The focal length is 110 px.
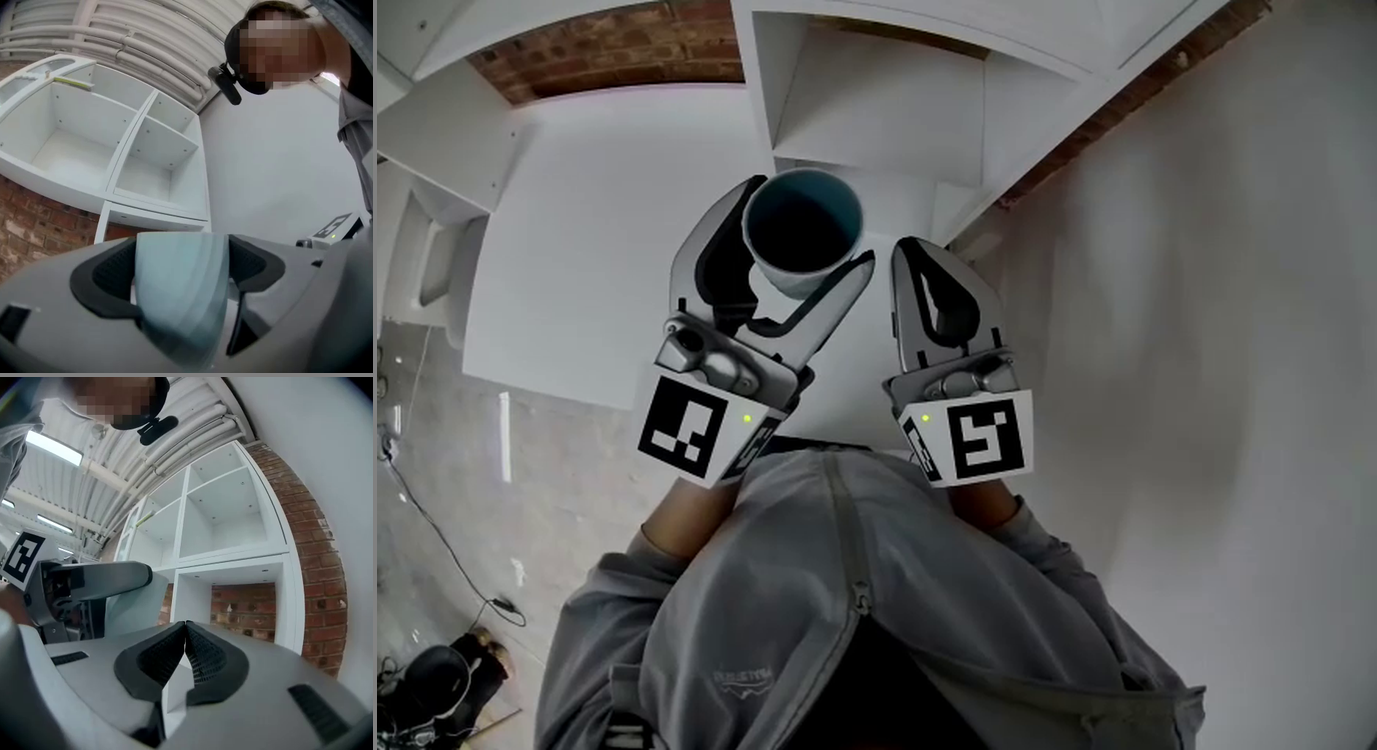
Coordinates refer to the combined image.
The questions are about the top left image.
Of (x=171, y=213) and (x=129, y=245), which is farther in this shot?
(x=171, y=213)

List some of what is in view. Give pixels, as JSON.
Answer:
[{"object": "cup", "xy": [179, 291]}]

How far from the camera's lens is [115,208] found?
181 mm

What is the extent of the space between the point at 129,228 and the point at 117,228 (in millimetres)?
58

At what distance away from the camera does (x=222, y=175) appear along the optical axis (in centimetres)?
77.0

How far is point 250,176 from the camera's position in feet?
1.92

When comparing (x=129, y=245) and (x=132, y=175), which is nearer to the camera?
(x=129, y=245)

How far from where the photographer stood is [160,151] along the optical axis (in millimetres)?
479

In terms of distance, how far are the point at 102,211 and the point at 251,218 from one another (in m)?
0.60

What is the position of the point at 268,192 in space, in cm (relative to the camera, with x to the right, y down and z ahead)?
(40.6, 3.1, 47.5)

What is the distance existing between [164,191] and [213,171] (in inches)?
18.98

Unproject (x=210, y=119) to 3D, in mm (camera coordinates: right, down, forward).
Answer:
(281, -781, 1157)

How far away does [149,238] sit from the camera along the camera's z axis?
3.18 inches

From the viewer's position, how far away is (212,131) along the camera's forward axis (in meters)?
1.04

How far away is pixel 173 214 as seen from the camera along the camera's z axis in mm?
247

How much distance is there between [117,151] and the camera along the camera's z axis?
227 mm

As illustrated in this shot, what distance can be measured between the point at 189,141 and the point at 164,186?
0.26 meters

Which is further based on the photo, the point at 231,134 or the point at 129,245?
the point at 231,134
